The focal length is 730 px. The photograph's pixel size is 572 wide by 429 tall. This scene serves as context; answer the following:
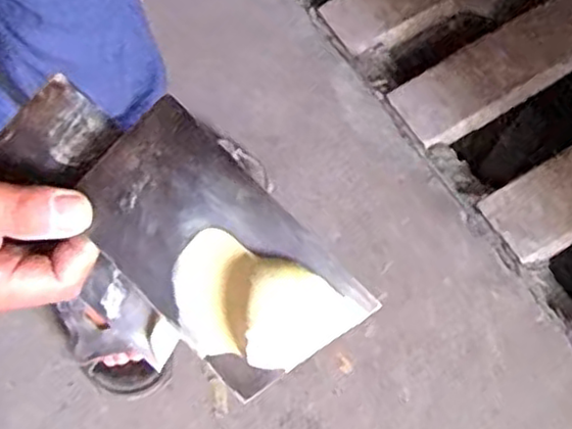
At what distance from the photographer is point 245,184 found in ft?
1.08

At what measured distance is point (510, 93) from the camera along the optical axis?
105.6 cm

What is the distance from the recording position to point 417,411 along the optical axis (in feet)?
2.84

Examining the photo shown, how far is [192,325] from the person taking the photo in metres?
0.32

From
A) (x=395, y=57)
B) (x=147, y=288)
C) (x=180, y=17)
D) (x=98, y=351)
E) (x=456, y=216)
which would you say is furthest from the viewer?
(x=180, y=17)

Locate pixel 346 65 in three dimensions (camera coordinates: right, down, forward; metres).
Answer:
(0.092, -0.225, 1.105)

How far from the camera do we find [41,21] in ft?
2.33

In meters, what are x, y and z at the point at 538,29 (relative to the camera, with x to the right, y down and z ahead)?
(0.374, -0.274, 1.073)

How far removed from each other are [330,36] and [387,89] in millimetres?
131

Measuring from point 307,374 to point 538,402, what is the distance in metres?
0.28

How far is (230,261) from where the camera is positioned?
0.32m

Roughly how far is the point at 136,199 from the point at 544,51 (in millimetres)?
885

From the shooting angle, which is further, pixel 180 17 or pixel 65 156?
pixel 180 17

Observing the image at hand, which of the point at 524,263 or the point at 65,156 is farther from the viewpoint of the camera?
the point at 524,263

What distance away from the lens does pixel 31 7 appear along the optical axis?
0.69 meters

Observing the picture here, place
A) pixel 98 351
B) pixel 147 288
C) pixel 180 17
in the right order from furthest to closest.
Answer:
pixel 180 17
pixel 98 351
pixel 147 288

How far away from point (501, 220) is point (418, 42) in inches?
12.82

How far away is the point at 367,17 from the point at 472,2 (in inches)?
6.45

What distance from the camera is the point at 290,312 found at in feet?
1.02

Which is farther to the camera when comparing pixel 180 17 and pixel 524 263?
pixel 180 17

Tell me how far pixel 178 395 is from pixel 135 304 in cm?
55.1

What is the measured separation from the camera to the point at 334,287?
12.39 inches

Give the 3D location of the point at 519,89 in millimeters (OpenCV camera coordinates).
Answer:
(339, -182, 1055)
